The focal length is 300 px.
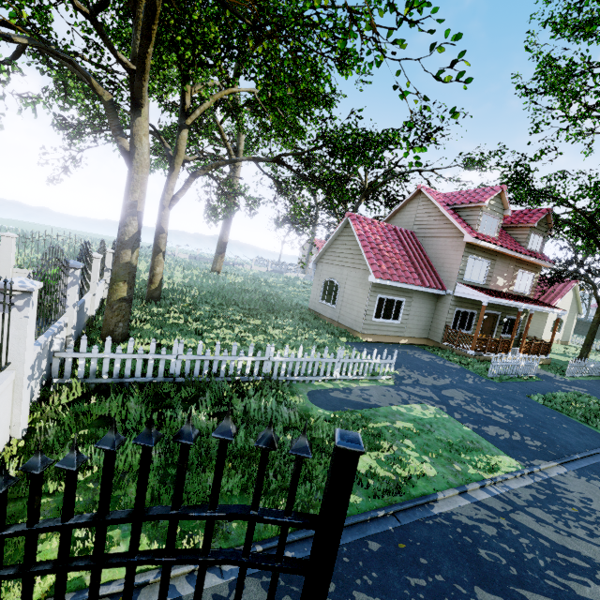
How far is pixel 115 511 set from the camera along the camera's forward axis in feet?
4.60

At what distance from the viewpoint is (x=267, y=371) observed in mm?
8469

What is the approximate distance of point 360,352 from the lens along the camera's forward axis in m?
13.2

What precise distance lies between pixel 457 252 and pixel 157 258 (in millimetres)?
15482

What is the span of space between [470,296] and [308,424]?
1287 centimetres

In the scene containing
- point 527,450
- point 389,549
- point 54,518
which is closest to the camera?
point 54,518

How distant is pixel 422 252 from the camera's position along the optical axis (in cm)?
1839

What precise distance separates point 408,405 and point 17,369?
29.0 ft

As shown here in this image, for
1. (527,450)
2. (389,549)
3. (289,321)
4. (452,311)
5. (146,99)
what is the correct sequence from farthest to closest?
(452,311) > (289,321) > (146,99) > (527,450) > (389,549)

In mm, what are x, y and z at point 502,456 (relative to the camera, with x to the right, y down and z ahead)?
(4832, 3734, 7176)

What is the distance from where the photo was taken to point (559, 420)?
10.0m

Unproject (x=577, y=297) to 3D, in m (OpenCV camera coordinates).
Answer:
(28.45, -0.24, 30.81)

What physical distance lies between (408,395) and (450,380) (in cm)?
350

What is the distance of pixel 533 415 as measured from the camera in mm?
9969

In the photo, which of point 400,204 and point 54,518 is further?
point 400,204

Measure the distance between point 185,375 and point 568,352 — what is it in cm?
3194

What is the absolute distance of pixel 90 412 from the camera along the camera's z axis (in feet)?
19.4

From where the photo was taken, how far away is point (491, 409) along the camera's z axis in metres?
9.78

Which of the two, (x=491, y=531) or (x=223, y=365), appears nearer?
(x=491, y=531)

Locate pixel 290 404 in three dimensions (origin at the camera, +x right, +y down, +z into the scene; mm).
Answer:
(-252, 2680, 7691)

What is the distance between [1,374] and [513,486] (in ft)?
30.5

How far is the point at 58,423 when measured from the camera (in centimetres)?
545

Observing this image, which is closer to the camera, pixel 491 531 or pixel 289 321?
pixel 491 531
